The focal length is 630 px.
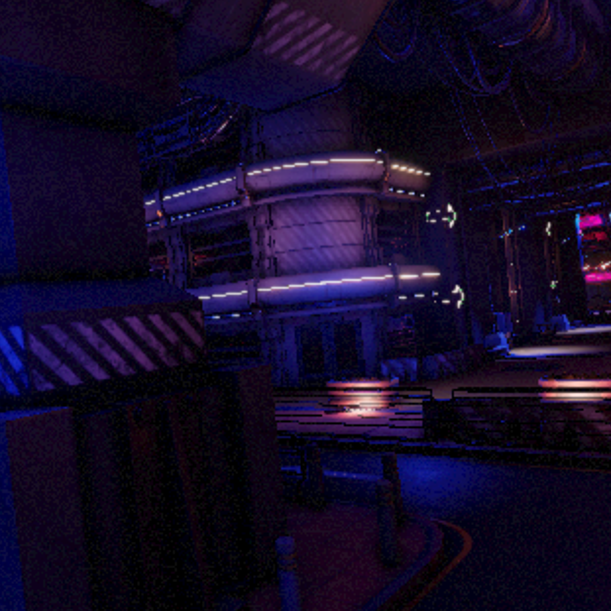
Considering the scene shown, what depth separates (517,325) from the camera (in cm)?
3983

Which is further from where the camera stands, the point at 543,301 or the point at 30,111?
the point at 543,301

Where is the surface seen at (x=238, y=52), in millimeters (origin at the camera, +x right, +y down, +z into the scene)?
(-1092, -3855, 9671)

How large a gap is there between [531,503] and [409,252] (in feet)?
68.9

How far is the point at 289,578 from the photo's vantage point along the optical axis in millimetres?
6339

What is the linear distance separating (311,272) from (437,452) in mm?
12624

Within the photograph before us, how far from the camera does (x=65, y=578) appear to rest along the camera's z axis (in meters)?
5.51

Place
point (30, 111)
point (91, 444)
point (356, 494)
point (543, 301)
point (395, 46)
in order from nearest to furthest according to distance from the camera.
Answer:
point (91, 444) < point (30, 111) < point (356, 494) < point (395, 46) < point (543, 301)

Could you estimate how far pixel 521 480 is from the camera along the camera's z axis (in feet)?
40.5

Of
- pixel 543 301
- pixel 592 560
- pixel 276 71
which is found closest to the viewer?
pixel 592 560

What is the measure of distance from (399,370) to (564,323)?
2191 cm

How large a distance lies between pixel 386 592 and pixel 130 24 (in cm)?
748

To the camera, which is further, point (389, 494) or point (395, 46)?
point (395, 46)

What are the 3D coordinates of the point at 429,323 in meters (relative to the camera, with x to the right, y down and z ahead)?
(5.61, 0.90, 31.55)

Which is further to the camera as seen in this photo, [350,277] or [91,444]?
[350,277]

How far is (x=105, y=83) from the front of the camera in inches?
282

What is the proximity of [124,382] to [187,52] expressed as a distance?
5.28m

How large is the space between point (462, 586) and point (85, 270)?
5999mm

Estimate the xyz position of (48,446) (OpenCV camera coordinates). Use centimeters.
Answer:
(-240, 132, 548)

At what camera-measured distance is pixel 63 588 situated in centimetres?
548

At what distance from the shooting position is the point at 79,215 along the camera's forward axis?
7.15 metres

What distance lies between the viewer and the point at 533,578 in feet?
26.9

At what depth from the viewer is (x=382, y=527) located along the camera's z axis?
8.25 metres
